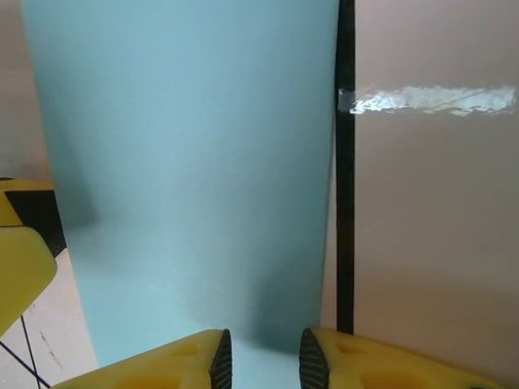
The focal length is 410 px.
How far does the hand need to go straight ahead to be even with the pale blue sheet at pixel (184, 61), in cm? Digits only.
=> 3.2
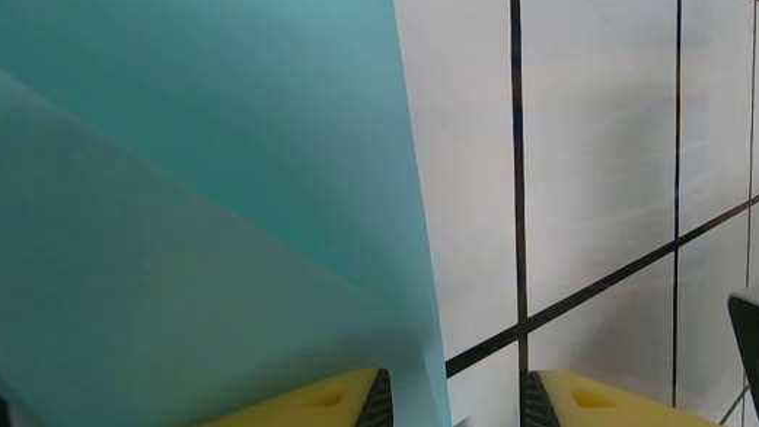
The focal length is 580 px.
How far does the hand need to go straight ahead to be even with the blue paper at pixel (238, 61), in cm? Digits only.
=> 1.1
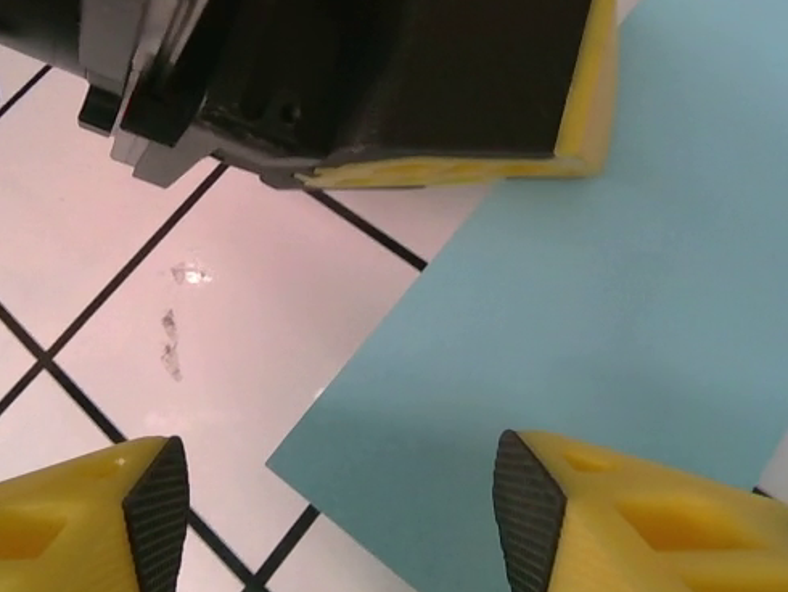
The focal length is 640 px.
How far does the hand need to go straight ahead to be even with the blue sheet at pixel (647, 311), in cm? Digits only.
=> 8.4
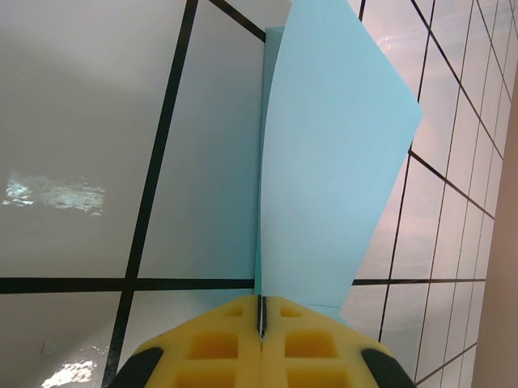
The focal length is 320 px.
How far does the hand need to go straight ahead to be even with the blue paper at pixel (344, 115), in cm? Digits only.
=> 10.0
